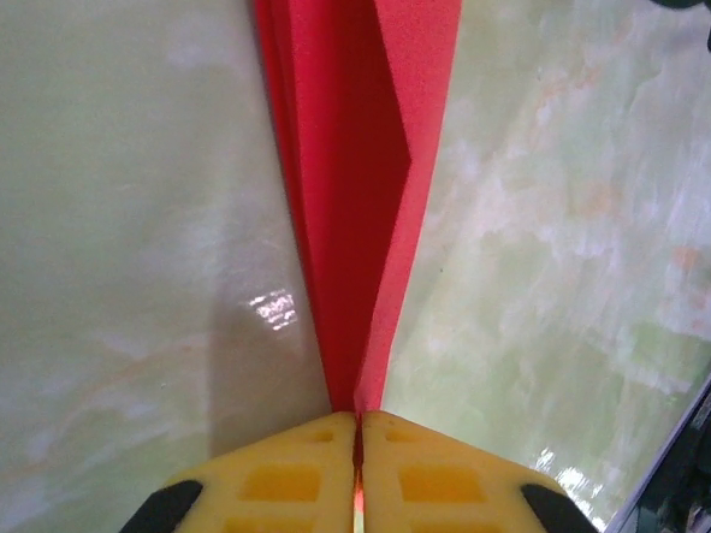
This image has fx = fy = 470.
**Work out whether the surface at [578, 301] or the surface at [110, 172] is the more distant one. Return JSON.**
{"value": "surface at [578, 301]"}

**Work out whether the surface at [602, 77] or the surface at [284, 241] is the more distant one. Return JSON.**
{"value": "surface at [602, 77]"}

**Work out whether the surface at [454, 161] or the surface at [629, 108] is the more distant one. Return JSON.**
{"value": "surface at [629, 108]"}

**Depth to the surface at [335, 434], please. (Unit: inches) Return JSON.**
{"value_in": 3.1}

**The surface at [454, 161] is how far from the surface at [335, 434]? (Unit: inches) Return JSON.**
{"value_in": 2.3}

